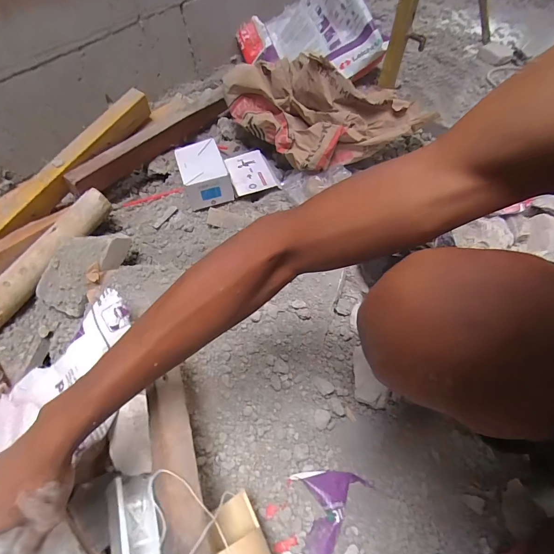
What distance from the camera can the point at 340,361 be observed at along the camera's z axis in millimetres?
565

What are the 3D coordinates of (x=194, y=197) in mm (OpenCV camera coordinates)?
(-182, -178, 737)

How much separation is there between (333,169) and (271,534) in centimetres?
65.8

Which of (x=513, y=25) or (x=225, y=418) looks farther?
(x=513, y=25)

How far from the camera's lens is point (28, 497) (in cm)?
27.6

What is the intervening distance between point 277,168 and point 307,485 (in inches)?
27.50

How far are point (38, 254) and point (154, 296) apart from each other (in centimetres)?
23.3

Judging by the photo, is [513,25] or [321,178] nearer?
[321,178]

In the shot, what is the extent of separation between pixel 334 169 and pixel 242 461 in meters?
0.589

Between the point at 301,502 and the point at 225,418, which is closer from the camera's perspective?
the point at 301,502

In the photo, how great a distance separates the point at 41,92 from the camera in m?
0.731

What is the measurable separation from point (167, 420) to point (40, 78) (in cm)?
77.7

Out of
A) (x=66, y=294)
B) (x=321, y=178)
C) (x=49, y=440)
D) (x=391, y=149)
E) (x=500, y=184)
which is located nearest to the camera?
(x=500, y=184)

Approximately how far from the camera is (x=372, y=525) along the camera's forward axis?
0.452 meters

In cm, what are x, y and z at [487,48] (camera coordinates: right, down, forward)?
(64.8, -70.1, 100.6)

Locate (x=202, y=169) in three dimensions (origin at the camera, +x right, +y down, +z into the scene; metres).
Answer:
(-0.161, -0.233, 0.721)

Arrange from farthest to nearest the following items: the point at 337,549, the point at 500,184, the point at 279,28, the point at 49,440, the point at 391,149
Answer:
1. the point at 279,28
2. the point at 391,149
3. the point at 337,549
4. the point at 49,440
5. the point at 500,184

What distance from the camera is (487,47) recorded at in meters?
1.005

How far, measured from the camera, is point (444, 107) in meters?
0.884

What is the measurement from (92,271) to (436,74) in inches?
42.55

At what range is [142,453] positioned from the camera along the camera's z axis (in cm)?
44.7

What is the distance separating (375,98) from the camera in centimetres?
74.6

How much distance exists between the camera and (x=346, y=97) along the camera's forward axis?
2.493 feet
